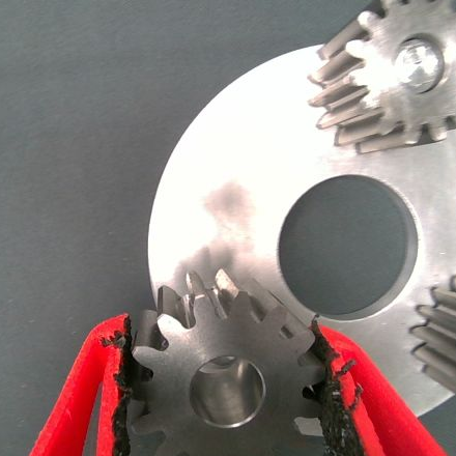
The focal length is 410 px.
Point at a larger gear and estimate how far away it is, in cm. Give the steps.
Pixel: (225, 350)
Opposite edges: (150, 375), (323, 375)
Size in the image = 323 - 150 = 173 px
True size: about 3.6 cm
Distance = focal length * true size / size in the image = 410 * 3.6 / 173 = 8.5 cm
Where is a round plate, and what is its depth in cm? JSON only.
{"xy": [254, 151], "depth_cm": 14.2}
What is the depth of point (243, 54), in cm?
14.4
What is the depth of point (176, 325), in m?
0.083
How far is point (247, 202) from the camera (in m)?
0.144
